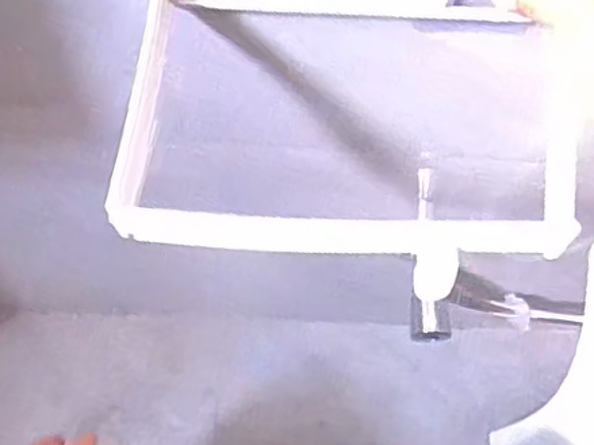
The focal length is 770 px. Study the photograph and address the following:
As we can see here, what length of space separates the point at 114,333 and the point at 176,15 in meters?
0.542

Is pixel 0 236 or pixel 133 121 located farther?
pixel 0 236

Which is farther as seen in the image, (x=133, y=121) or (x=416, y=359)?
(x=416, y=359)

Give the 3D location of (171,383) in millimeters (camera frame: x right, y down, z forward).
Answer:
(-139, 178, 842)

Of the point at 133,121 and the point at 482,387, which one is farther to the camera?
the point at 482,387

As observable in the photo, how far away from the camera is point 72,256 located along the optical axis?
83.8cm

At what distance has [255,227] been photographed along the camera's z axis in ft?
1.042

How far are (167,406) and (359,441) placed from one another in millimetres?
214

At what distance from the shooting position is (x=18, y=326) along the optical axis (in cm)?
83.8

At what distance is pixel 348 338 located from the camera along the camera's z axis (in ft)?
2.759

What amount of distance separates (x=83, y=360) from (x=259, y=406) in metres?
0.201

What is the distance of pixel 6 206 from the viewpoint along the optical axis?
0.775 metres

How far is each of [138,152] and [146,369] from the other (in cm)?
56.6

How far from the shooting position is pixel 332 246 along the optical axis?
318mm

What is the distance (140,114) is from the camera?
0.321 meters

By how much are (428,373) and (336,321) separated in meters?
0.115

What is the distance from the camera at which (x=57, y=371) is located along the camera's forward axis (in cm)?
84.4

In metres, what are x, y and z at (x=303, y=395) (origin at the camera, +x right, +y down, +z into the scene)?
(0.008, 0.191, 0.837)

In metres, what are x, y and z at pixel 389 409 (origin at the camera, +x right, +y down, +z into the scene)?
(0.101, 0.204, 0.826)

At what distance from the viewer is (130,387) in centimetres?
84.5

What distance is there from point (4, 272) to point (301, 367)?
0.328 m
